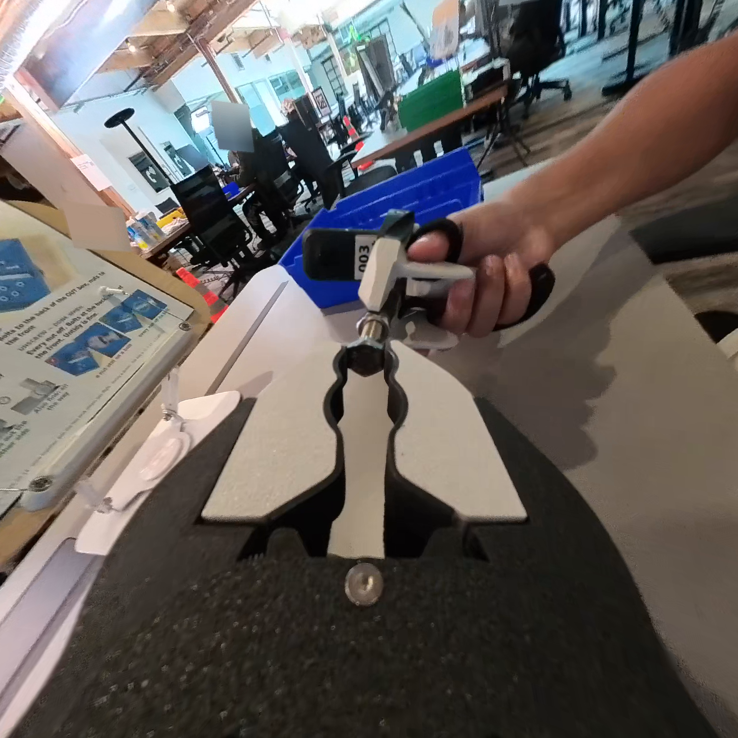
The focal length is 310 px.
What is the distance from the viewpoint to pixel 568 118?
8.876 feet

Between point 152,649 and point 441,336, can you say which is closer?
point 152,649

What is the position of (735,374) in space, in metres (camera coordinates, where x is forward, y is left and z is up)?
(0.211, -0.250, -0.004)

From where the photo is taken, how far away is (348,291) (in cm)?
50.3

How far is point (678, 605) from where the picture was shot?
0.503 ft

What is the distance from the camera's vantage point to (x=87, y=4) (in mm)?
3270

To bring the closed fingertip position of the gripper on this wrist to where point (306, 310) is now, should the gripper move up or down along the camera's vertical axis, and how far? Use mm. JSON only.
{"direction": "up", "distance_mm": 99}

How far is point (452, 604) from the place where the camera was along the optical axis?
0.047m

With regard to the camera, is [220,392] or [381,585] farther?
[220,392]

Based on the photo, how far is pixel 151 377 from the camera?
1.061 feet

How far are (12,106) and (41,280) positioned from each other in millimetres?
6345

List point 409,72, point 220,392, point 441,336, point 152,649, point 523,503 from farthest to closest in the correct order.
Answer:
point 409,72, point 220,392, point 441,336, point 523,503, point 152,649

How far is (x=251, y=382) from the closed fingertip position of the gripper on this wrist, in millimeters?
381

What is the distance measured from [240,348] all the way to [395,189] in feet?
1.332

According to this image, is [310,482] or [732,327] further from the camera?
[732,327]

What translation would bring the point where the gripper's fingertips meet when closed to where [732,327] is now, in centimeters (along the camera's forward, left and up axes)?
(20.9, -41.5, 3.7)

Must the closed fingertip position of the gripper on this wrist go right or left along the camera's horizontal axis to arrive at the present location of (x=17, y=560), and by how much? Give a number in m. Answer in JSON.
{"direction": "left", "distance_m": 1.535}

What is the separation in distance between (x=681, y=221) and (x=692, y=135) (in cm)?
16.4

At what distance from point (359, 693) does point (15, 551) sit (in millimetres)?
333

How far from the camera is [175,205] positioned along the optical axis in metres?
4.866

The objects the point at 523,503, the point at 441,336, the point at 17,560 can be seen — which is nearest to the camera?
the point at 523,503

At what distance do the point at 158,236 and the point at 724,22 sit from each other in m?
4.423

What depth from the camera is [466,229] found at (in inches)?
8.49

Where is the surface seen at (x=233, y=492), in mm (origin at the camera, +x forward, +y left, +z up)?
(67, 29, -27)

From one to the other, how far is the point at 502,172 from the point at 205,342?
107.19 inches

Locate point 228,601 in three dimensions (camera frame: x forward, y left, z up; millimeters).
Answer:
(47, 21, -35)

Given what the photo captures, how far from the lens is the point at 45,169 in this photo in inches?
172.55
